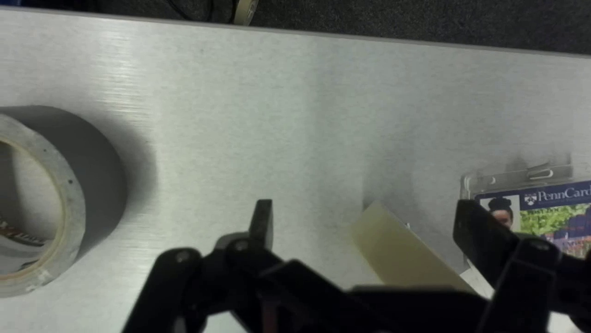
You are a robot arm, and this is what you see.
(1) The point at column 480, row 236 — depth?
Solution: 5.4 in
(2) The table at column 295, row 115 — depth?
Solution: 8.8 in
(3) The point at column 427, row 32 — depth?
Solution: 39.9 in
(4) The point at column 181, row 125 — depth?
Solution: 8.7 in
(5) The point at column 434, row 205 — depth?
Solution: 9.3 in
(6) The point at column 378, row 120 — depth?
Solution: 8.9 in
